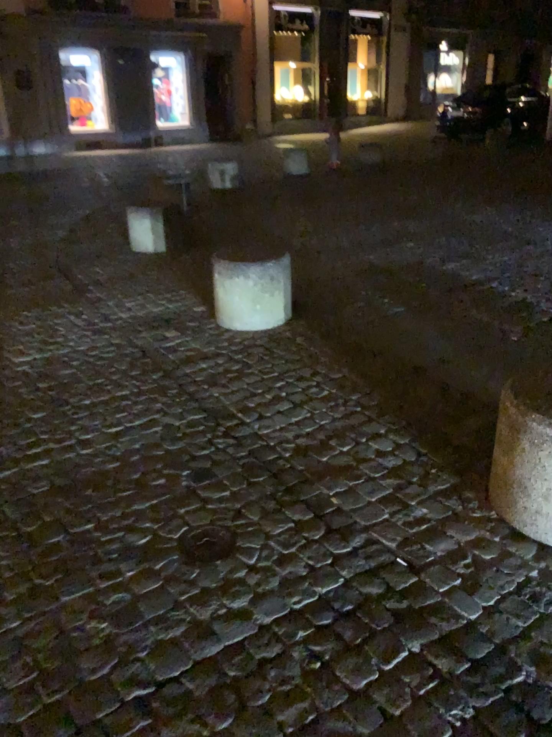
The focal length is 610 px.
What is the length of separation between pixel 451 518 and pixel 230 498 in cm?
77

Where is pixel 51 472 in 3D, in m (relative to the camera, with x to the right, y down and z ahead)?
(-0.85, 0.43, 2.33)

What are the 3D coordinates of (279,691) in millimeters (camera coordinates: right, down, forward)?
(10, 792, 1467)

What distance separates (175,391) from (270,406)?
1.61ft

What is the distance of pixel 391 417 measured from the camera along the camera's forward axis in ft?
8.83

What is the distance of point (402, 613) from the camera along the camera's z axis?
1.70m

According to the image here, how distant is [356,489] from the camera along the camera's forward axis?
2229 millimetres

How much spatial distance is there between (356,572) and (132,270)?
3.64 metres

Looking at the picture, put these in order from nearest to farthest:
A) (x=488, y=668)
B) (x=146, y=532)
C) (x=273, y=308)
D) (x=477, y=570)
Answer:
(x=488, y=668)
(x=477, y=570)
(x=146, y=532)
(x=273, y=308)

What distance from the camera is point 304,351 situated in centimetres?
338

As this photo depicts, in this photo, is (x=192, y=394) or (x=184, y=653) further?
(x=192, y=394)

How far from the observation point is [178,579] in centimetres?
181

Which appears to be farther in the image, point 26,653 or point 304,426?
point 304,426

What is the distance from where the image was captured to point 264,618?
167cm

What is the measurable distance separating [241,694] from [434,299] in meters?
3.08

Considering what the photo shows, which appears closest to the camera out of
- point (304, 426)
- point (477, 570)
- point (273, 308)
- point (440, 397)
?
point (477, 570)

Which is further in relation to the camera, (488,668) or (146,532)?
(146,532)

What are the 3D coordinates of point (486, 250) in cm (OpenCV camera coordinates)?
(172, -89, 498)

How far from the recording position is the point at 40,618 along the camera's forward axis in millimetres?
1675

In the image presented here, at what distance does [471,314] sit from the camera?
12.4 feet

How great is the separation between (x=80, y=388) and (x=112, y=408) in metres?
0.30

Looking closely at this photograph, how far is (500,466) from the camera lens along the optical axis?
2.01m

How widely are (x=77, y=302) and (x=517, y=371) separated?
3.03 meters
